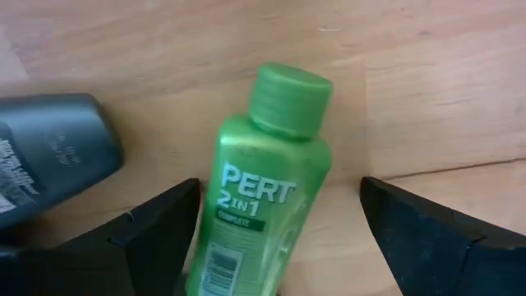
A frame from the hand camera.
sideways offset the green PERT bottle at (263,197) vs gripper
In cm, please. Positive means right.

-1.0

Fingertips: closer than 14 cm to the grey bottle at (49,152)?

Yes.

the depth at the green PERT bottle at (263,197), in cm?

8.2

